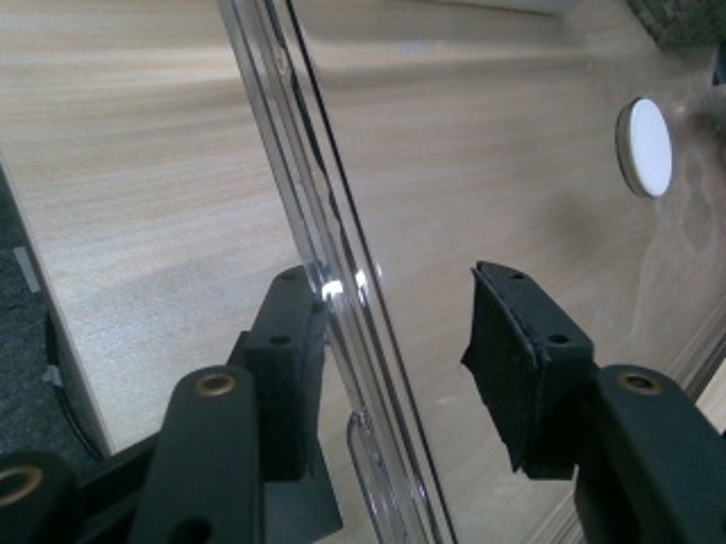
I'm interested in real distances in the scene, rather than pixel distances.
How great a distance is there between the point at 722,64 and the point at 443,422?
0.272 m

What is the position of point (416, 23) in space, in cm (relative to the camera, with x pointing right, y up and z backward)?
(2.3, 10.5, -20.8)

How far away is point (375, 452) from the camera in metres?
0.094

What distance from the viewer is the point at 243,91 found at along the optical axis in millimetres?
149

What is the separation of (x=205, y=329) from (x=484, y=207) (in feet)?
0.374

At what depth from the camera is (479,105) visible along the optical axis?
0.688ft

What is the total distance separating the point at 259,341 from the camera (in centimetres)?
7.3

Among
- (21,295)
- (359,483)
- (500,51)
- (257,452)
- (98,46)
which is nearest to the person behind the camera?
(257,452)

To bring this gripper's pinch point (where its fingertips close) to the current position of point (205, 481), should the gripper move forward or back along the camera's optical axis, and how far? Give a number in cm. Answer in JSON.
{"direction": "back", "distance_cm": 6.2}

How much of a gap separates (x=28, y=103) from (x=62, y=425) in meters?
0.636

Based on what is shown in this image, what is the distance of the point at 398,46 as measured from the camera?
19.6 cm

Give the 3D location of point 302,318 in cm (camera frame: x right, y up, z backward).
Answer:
(-1.0, -0.8, -8.0)

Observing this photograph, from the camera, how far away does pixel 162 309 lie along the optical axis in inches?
4.36

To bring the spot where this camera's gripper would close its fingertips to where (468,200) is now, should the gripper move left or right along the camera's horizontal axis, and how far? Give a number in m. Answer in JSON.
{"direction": "right", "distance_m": 0.031}

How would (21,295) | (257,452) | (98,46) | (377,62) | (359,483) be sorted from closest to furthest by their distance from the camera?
(257,452)
(359,483)
(98,46)
(377,62)
(21,295)

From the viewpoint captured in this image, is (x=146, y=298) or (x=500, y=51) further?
(x=500, y=51)

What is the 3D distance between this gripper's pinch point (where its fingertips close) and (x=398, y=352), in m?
0.015

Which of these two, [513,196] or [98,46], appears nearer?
[98,46]

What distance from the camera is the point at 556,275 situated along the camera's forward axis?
7.42 inches

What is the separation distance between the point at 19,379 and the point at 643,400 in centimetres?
74.1

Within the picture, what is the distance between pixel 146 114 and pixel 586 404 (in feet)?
0.403

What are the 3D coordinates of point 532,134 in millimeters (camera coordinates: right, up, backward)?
(76, 62, -222)

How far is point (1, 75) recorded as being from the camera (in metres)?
0.116

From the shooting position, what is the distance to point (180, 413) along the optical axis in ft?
0.202

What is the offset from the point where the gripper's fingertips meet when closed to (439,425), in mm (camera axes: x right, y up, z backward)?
(11, -30, -6)

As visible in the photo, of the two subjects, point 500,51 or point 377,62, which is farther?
point 500,51

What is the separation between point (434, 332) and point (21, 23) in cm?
13.7
